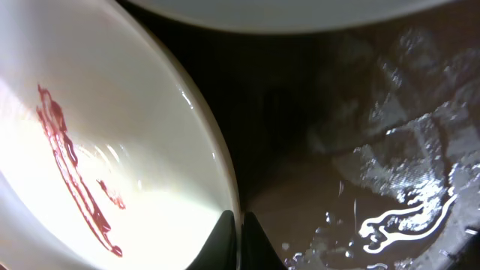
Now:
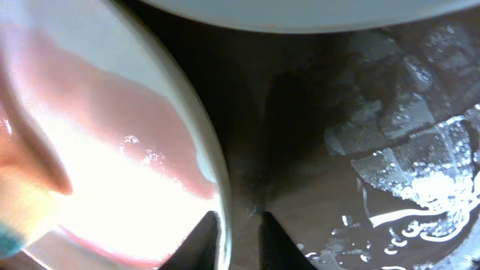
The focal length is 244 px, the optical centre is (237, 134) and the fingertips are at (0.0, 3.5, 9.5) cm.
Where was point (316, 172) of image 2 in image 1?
[299, 171]
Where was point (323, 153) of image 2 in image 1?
[305, 152]
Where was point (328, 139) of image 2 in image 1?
[310, 138]
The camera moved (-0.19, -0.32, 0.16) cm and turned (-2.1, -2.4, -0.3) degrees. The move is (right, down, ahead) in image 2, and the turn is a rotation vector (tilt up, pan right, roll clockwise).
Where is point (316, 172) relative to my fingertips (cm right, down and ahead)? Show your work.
Match in image 1: (299, 171)
Lens distortion: small
With the camera's turn undone = (299, 171) rotated by (2.1, 2.4, 0.3) degrees = (309, 163)
Parallax in y = 163 - 172 = -9 px, too small to triangulate
Depth ≈ 8.4 cm
Right of the camera = (x - centre x) * depth / focal length = (316 - 237) * 8.4 / 244 = 2.7 cm
Down from the camera = (y - centre y) * depth / focal length = (172 - 134) * 8.4 / 244 = 1.3 cm
Offset = (right, down, depth) - fingertips = (2.7, 1.3, 8.4) - (0.0, 3.5, 9.5) = (2.7, -2.2, -1.1) cm
If I closed now, would that point be between the fingertips? no
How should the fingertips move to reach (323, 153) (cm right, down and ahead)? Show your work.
Match in image 1: (305, 152)
Lens distortion: small
With the camera's turn undone = (305, 152) rotated by (2.1, 2.4, 0.3) degrees = (316, 144)
Parallax in y = 144 - 153 = -9 px, too small to triangulate
Depth ≈ 8.1 cm
Right of the camera = (x - centre x) * depth / focal length = (323 - 237) * 8.1 / 244 = 2.9 cm
Down from the camera = (y - centre y) * depth / focal length = (153 - 134) * 8.1 / 244 = 0.6 cm
Offset = (right, down, depth) - fingertips = (2.9, 0.6, 8.1) - (0.0, 3.5, 9.5) = (2.9, -2.9, -1.4) cm
If I closed now, would that point be between the fingertips? no
